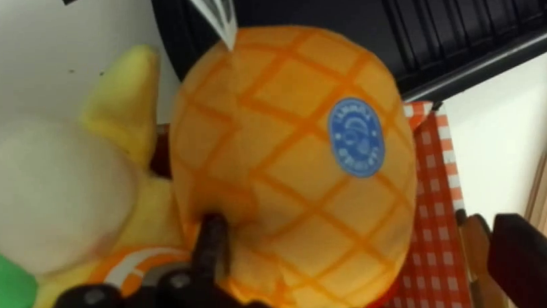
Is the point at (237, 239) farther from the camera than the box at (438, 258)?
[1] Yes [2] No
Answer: [2]
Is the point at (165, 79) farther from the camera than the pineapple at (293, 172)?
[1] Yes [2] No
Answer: [1]
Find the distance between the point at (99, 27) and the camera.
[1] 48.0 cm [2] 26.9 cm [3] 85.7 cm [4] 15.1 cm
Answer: [2]
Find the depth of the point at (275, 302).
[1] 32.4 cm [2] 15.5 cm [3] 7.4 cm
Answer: [2]
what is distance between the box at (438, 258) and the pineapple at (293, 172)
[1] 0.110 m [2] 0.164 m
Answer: [1]
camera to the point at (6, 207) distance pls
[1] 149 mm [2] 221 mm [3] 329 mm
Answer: [1]
